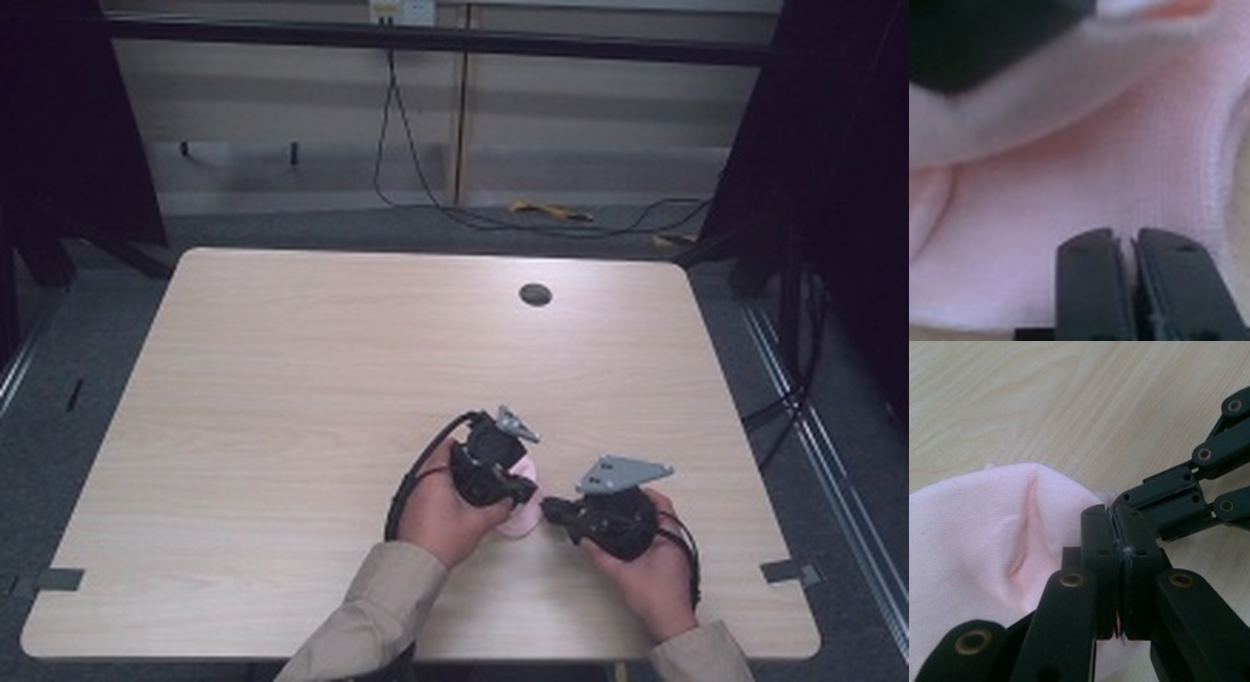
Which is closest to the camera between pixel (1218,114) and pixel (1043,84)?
Pixel (1043,84).
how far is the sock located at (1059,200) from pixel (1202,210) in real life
2.2 cm.
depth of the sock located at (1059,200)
11.5 cm.
